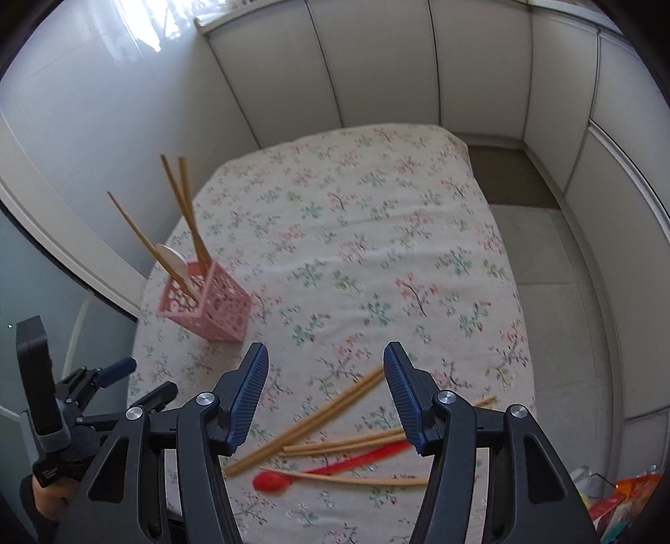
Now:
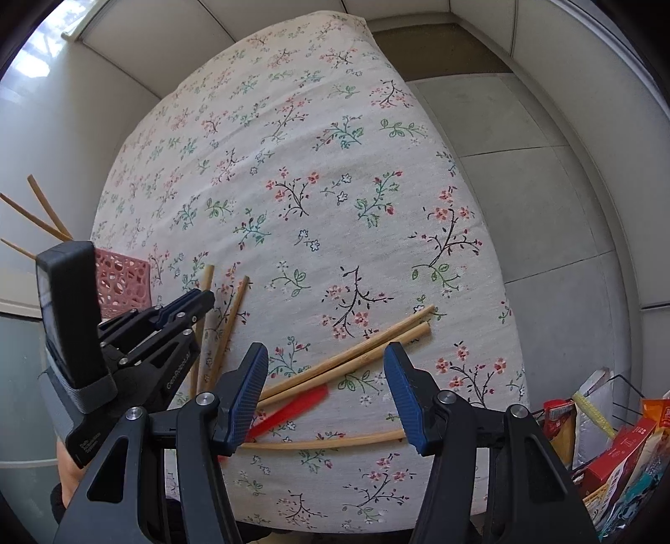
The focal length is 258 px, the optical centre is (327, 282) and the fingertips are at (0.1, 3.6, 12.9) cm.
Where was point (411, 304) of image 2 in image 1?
[482, 392]
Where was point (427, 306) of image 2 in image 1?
[491, 395]
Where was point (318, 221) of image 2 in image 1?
[432, 323]
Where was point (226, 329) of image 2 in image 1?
[335, 383]
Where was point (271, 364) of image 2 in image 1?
[370, 416]
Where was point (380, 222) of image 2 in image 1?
[473, 334]
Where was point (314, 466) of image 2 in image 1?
[379, 502]
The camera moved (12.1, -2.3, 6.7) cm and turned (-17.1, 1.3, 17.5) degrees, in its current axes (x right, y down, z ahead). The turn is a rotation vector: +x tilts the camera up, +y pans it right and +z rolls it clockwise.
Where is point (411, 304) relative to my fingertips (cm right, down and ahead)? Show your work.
In image 1: (482, 392)
Lens distortion: too large to triangulate
Depth ≈ 18.1 cm
Right of the camera ≈ 6.2 cm
Down from the camera ≈ 1.6 cm
From the fingertips = (right, down, depth) - fingertips = (6.2, 1.6, 18.1) - (0.1, 3.6, 12.9) = (6.1, -2.0, 5.2) cm
Between the fingers? no
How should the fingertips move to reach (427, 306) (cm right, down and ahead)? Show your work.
In image 1: (491, 395)
Lens distortion: too large to triangulate
Depth ≈ 17.5 cm
Right of the camera ≈ 7.2 cm
Down from the camera ≈ 1.7 cm
From the fingertips = (right, down, depth) - fingertips = (7.2, 1.7, 17.5) - (0.1, 3.6, 12.9) = (7.1, -1.9, 4.6) cm
Between the fingers? no
